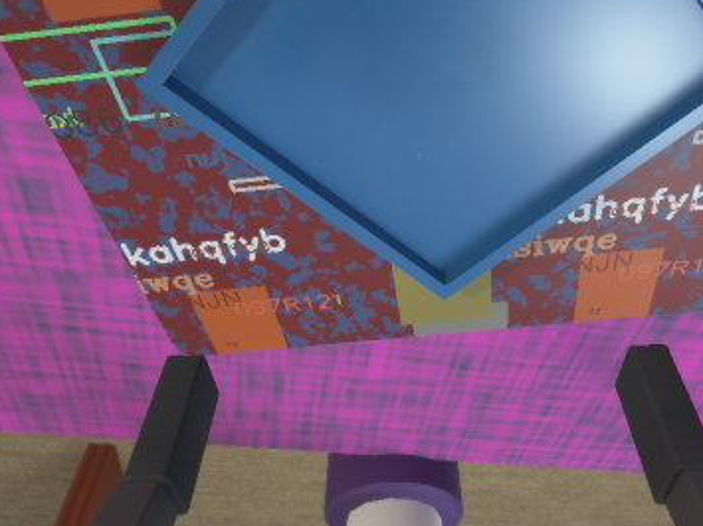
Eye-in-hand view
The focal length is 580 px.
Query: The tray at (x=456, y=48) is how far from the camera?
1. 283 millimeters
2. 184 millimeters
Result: 2.
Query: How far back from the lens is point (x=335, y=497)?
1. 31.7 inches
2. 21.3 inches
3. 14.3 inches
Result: 3.
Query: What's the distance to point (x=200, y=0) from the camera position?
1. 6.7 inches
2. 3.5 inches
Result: 1.
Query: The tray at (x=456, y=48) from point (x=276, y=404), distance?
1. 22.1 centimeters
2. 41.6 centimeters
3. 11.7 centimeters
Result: 1.
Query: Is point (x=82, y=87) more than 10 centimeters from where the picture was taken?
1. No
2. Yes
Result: 2.
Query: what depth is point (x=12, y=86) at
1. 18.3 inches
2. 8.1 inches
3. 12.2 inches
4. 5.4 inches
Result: 2.
